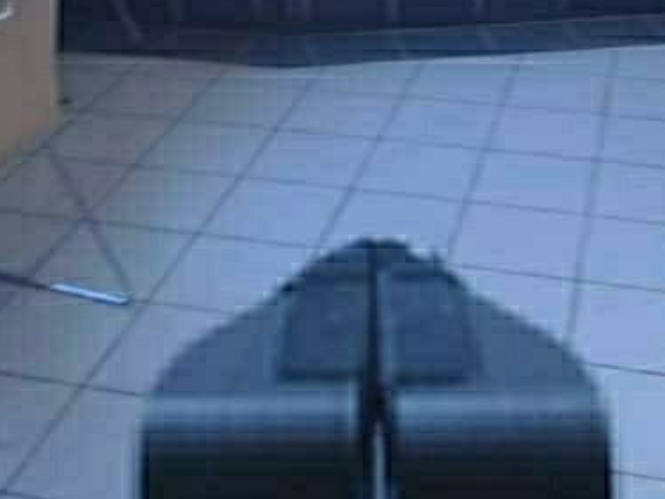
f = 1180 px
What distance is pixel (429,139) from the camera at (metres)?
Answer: 2.64 m.
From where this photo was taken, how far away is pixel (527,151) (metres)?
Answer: 2.57 m.
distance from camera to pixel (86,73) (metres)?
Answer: 3.04 m.
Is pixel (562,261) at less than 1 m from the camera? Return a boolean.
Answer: False
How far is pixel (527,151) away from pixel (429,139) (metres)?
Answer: 0.23 m.
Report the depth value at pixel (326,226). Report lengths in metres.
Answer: 2.36 m.
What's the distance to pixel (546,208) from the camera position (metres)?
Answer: 2.37 m.
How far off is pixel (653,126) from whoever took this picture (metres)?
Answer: 2.65 m.
